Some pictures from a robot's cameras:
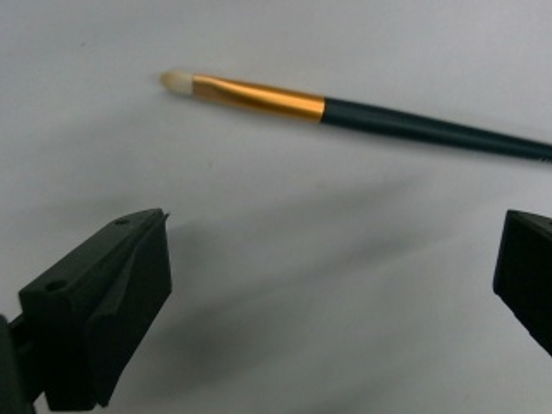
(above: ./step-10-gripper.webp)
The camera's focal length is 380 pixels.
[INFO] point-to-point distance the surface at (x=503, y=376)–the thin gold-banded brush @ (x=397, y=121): 9.7 cm
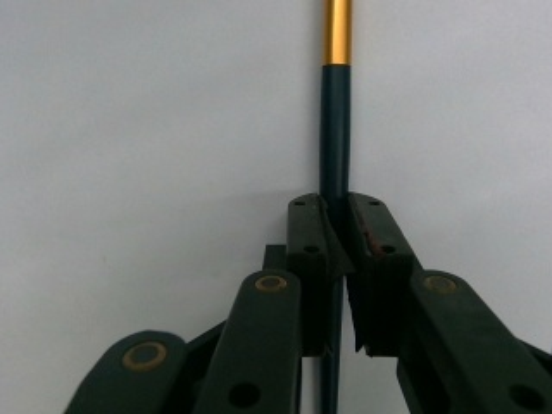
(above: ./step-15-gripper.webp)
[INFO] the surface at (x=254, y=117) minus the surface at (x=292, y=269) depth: 2.9 cm
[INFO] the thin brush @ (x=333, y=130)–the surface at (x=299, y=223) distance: 3.0 cm
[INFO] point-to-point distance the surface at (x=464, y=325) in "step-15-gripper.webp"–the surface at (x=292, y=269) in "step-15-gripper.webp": 3.1 cm
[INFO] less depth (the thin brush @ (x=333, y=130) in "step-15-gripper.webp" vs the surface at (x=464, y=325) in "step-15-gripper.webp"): the surface at (x=464, y=325) in "step-15-gripper.webp"
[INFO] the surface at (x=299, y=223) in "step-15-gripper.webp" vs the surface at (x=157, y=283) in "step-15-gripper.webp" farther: the surface at (x=157, y=283) in "step-15-gripper.webp"
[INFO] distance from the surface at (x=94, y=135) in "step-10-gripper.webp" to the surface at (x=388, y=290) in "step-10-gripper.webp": 9.7 cm
